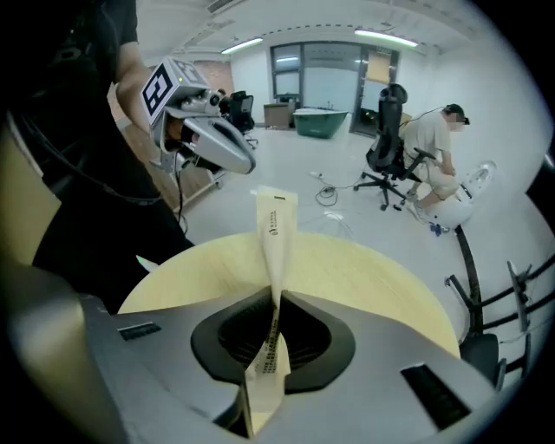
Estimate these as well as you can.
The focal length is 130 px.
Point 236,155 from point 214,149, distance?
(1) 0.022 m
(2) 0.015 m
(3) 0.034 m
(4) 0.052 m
3

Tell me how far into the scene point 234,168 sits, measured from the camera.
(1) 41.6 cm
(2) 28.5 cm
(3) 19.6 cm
3

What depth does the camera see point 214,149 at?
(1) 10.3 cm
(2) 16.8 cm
2

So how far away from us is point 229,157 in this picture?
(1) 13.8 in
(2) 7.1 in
2

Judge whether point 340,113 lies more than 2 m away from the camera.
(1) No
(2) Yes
2

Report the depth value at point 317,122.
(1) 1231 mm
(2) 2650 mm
2

